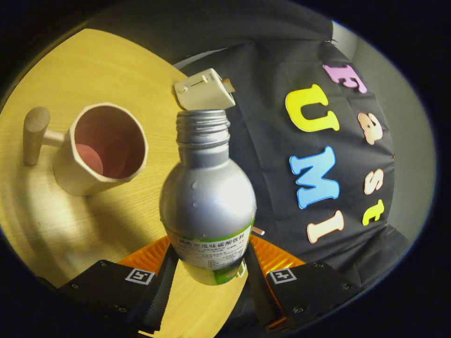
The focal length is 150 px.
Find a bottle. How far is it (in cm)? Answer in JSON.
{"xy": [208, 207], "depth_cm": 7.5}
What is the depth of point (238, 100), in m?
0.730
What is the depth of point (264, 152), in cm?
73.5
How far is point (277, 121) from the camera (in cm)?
69.5
